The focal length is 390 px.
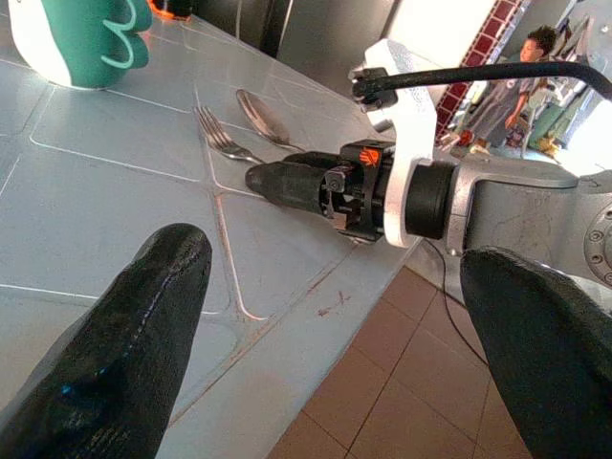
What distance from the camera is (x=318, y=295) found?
20.4 centimetres

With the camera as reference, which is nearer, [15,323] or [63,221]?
[15,323]

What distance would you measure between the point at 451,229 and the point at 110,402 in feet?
0.596

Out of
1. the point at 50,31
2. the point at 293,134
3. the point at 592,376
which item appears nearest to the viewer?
the point at 592,376

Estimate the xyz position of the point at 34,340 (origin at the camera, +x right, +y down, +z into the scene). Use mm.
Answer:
(-96, 40, 133)

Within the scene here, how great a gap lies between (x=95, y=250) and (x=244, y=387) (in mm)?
93

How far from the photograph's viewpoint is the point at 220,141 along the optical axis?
1.003 feet

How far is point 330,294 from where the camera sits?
0.682 feet

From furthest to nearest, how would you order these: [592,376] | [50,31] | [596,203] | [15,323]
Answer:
[50,31]
[596,203]
[15,323]
[592,376]

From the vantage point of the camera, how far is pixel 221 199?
0.242m

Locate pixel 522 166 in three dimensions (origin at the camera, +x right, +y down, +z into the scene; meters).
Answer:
(0.107, -0.029, 0.193)

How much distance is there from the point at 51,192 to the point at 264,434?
158 millimetres

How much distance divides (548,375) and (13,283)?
17.6cm

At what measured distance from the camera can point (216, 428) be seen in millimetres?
131

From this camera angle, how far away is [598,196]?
0.558ft

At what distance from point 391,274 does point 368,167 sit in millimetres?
71

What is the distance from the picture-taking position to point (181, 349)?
3.16 inches

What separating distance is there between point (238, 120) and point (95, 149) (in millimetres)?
143

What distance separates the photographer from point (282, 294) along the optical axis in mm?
196

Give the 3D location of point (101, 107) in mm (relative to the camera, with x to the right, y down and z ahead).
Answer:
(-153, -87, 283)

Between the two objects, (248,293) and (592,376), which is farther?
(248,293)

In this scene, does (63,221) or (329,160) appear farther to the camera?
(329,160)

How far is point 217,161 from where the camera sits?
280 mm
